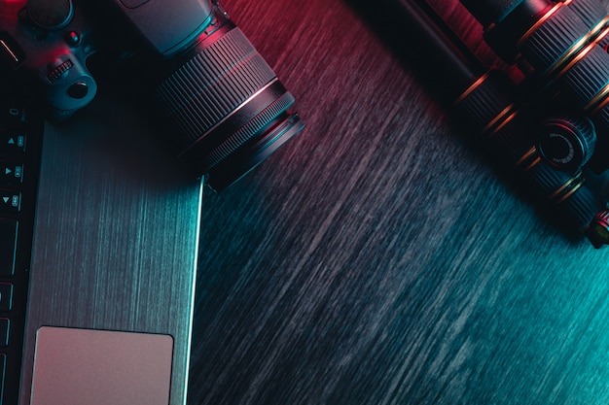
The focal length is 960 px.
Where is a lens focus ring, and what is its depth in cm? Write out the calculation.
Position in the image: (213, 84)
Edge pixels: (173, 118), (255, 49)
Span in pixels = sqrt((255 - 173)**2 + (118 - 49)**2) = 107 px
Actual span ~ 6.8 cm
Distance from the camera = focal length * actual span / span in pixels = 960 * 6.8 / 107 = 61.0 cm
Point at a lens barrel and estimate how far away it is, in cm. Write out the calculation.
Position in the image: (225, 104)
Edge pixels: (215, 5), (238, 178)
Span in pixels = sqrt((238 - 215)**2 + (178 - 5)**2) = 175 px
Actual span ~ 11.0 cm
Distance from the camera = focal length * actual span / span in pixels = 960 * 11.0 / 175 = 60.3 cm
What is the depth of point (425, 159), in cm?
74.8
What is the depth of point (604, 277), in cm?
75.9
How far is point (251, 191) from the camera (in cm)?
73.3
